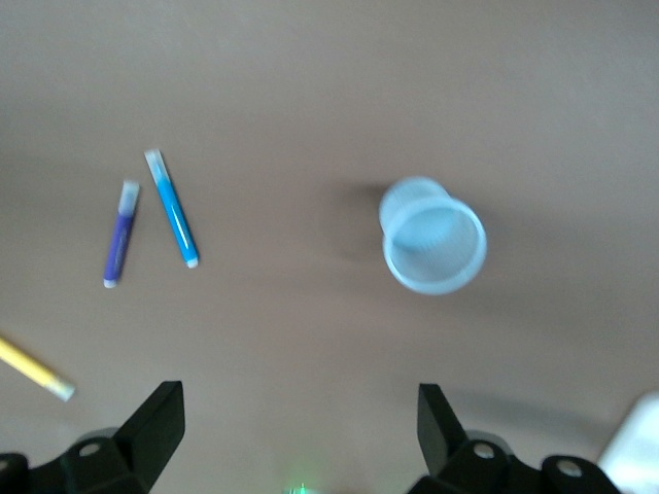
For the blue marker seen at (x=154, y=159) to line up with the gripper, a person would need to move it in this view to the right.
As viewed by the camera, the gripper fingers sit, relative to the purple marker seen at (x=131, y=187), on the right.
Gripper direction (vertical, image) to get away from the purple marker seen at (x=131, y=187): down.
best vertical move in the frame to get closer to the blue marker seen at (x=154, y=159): up
